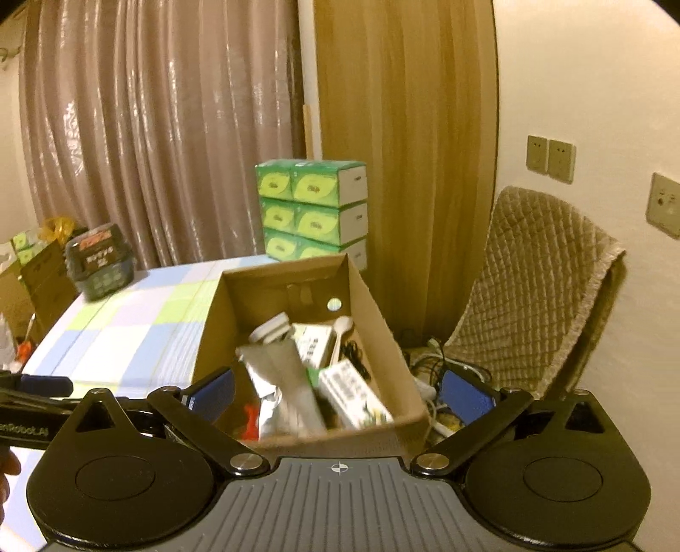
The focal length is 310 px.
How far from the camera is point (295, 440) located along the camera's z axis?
23.0cm

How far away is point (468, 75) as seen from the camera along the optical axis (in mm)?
654

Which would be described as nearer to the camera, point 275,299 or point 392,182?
point 275,299

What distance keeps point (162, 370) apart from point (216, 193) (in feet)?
4.306

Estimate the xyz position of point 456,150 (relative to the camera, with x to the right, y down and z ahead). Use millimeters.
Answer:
(323, -394, 768)

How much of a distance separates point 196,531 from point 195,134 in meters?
1.732

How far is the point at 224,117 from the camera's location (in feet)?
4.401

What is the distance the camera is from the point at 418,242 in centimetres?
89.5

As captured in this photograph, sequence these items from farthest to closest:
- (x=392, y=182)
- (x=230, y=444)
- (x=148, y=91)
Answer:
(x=148, y=91) > (x=392, y=182) > (x=230, y=444)

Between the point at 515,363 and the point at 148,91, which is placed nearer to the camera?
the point at 515,363

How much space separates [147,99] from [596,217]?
6.020 ft

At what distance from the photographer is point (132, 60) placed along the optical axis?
1.012 meters

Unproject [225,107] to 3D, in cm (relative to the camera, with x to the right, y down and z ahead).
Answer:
(-56.1, -93.1, 131.4)

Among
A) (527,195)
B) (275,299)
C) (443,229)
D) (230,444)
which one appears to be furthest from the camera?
(443,229)

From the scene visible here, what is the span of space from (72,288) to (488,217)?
189.8 centimetres

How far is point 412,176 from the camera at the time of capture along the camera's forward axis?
79.2 centimetres

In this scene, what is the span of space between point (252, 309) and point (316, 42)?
637 mm

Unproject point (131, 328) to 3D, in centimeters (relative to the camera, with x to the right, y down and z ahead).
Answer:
(-45.3, 7.5, 59.0)

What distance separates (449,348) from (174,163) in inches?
60.64

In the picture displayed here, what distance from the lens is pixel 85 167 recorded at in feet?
4.152

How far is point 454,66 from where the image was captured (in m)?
0.641

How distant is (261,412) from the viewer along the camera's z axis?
30.1cm

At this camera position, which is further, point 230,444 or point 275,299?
point 275,299
